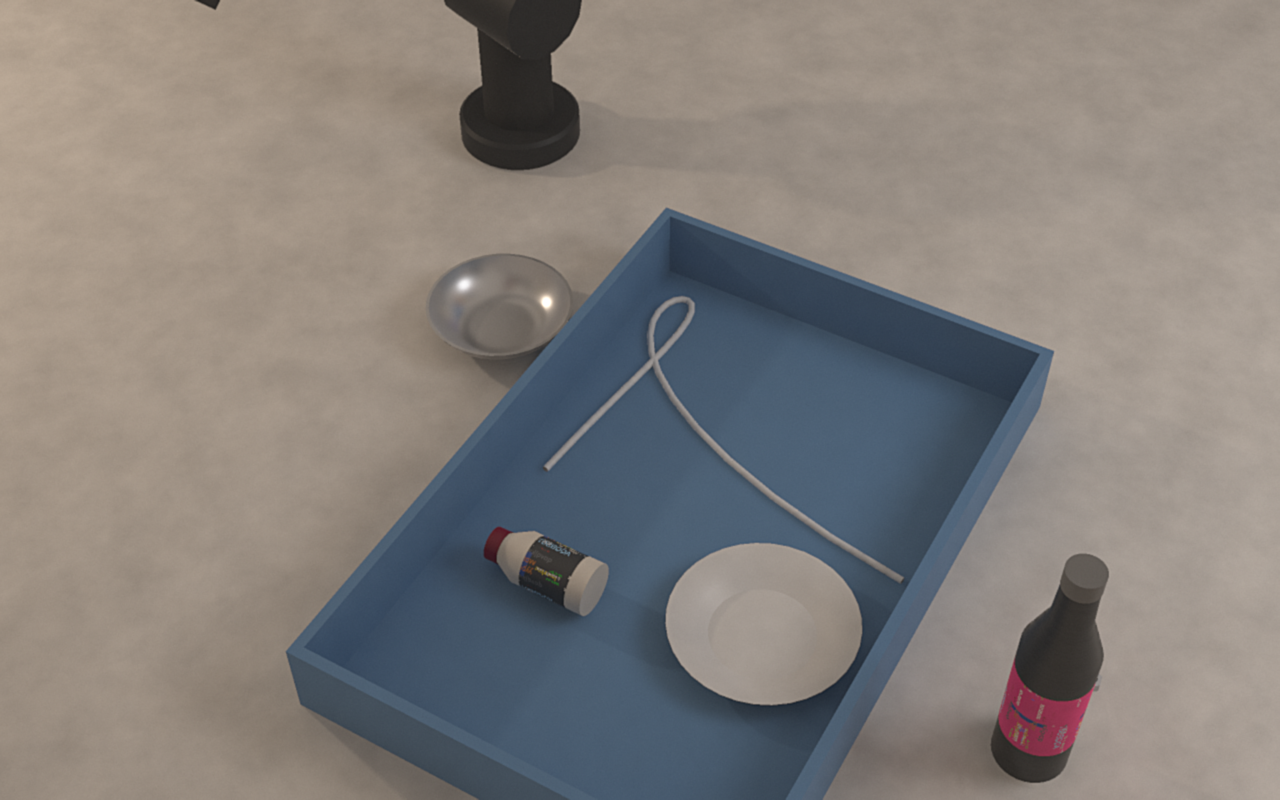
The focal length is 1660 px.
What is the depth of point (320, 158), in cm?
179.8
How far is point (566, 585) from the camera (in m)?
1.356
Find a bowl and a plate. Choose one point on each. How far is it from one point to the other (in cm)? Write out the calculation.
Bowl: pixel (499, 306), depth ≈ 163.5 cm
Plate: pixel (763, 623), depth ≈ 137.3 cm
Difference in the image plane ≈ 36.7 cm
Depth difference = 163.5 - 137.3 = 26.2 cm
Straight-line distance = √(difference in the image plane² + depth difference²) = √(36.7² + 26.2²) = 45.1 cm
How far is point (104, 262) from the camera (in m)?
1.686
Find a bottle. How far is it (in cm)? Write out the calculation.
Pixel: (548, 568)
Edge pixels: (487, 540), (601, 593)
Size in the image = √((601 - 487)² + (593 - 540)²) = 126 px
Actual size ≈ 10.7 cm
Distance = focal length × actual size / size in the image = 1660 × 10.7 / 126 = 141.0 cm
